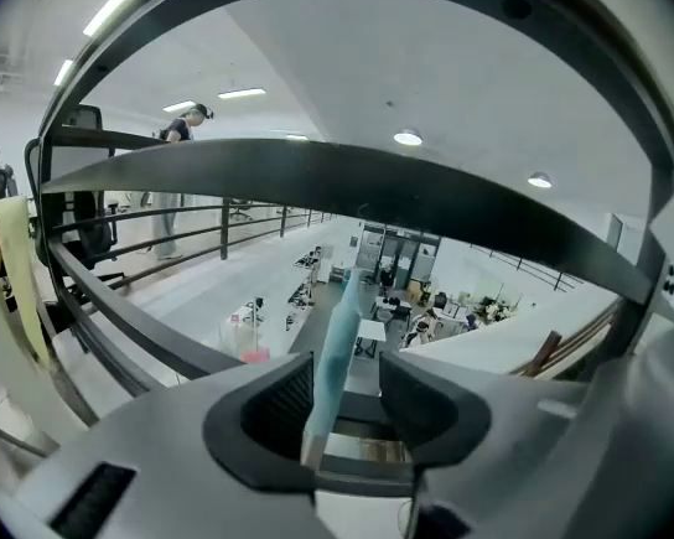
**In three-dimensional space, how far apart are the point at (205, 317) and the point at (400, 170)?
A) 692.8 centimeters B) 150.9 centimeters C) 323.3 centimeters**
B)

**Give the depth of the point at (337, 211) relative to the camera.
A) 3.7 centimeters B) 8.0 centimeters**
B)

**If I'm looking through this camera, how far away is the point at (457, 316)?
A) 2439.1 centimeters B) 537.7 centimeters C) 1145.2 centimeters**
B)

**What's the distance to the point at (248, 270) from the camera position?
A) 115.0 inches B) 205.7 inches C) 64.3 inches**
C)

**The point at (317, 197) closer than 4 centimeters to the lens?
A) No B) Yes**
A)

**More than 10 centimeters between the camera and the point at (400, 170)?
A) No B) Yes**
A)

